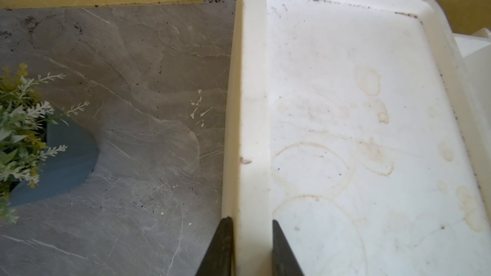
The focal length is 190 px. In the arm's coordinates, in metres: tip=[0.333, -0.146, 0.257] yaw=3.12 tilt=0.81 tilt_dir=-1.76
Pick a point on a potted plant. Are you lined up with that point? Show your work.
Potted plant: at (26, 132)
Where the gripper would land, going straight down: (246, 229)
Gap right in the image: about -0.202 m
Gap up in the image: about 0.070 m
Image right, in the arm's axes = (cos(yaw), sin(yaw)) = (cos(3.12), sin(3.12)) = (-1.000, 0.022)
Image up, in the arm's axes = (-sin(yaw), cos(yaw)) = (-0.022, -1.000)
Move = gap right * image right + gap up * image up = -0.202 * (-1.000, 0.022) + 0.070 * (-0.022, -1.000) = (0.200, -0.074) m
Target = tip + move = (0.333, -0.146) + (0.200, -0.074) = (0.533, -0.220) m
Distance to move = sqrt(0.200^2 + (-0.074)^2) = 0.213 m
Lined up (within 0.02 m)? 0.213 >= 0.02, so no
